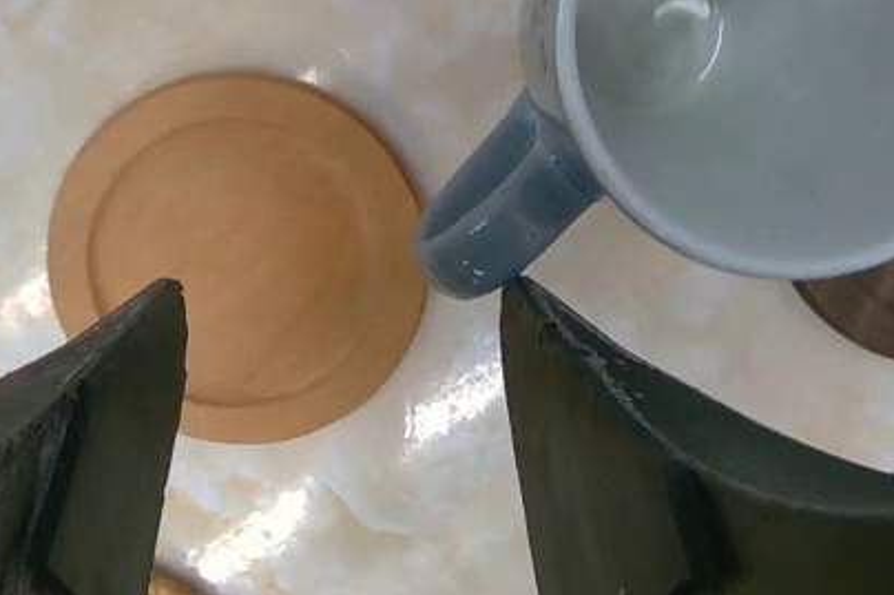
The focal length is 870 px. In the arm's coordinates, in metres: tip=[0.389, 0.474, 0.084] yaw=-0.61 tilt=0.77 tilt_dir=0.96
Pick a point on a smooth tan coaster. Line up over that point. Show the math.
Smooth tan coaster: pixel (237, 184)
Spot straight below the gripper: (347, 242)
Error right in the picture: about -0.026 m
Error up in the picture: about 0.014 m
Picture right, in the arm's axes = (cos(yaw), sin(yaw)) = (cos(-0.61), sin(-0.61)) = (0.820, -0.573)
Picture up, in the arm's axes = (-sin(yaw), cos(yaw)) = (0.573, 0.820)
Move = error right * picture right + error up * picture up = -0.026 * (0.820, -0.573) + 0.014 * (0.573, 0.820) = (-0.013, 0.026) m
Goal = tip + move = (0.389, 0.474) + (-0.013, 0.026) = (0.376, 0.500) m
Distance to move = sqrt((-0.013)^2 + 0.026^2) = 0.029 m
Lined up before moving (within 0.02 m)? 0.029 >= 0.02, so no
